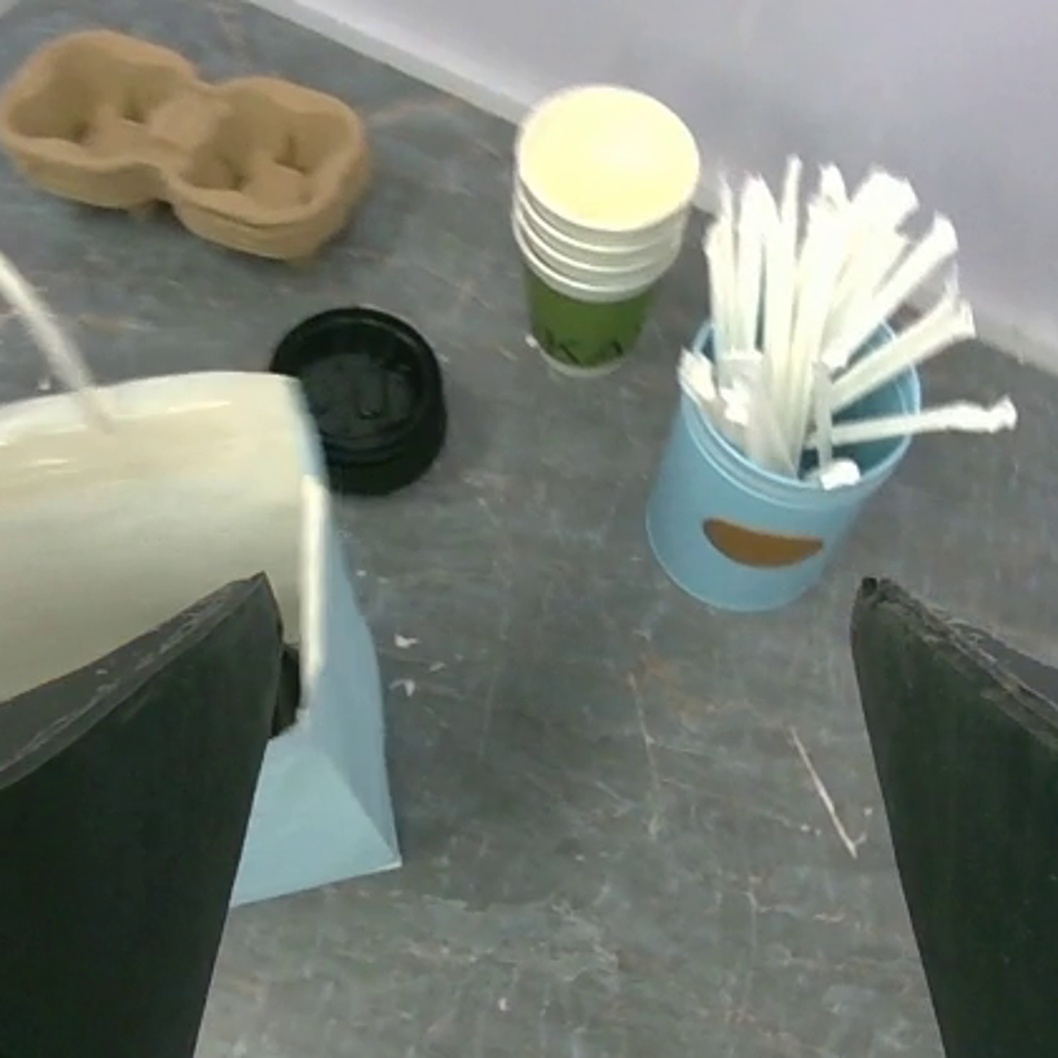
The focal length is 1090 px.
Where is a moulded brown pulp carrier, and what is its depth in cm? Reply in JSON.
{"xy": [124, 134], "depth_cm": 67.7}
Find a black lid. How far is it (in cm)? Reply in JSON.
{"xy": [355, 355], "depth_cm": 59.5}
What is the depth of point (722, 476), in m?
0.484
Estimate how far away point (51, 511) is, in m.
0.368
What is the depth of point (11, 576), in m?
0.394
